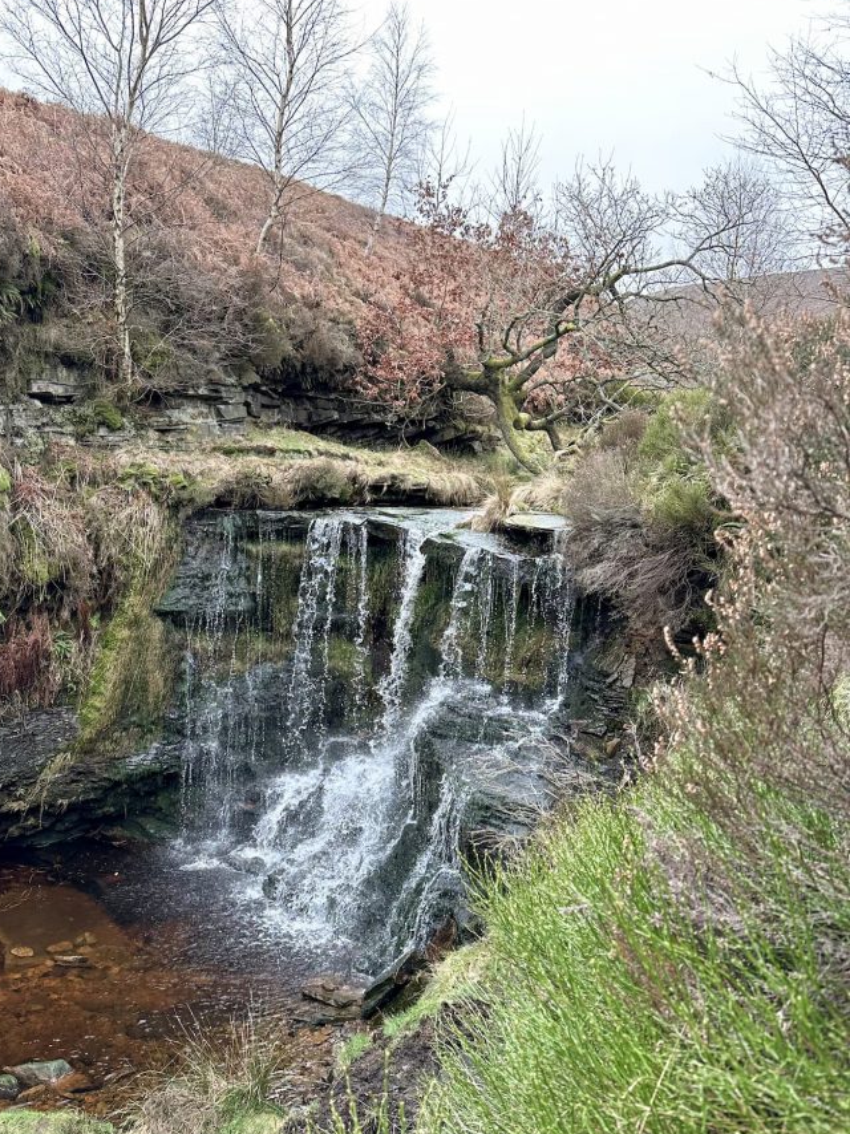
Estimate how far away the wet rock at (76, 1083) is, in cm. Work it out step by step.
Opposite edges: (55, 1090), (93, 1078)
Real size: about 25.8 cm
Apparent size = sqrt((93 - 55)^2 + (1090 - 1078)^2) = 40 px
Focal length: about 740 px
Distance from the camera = focal length * real size / apparent size = 740 * 25.8 / 40 = 477.3 cm
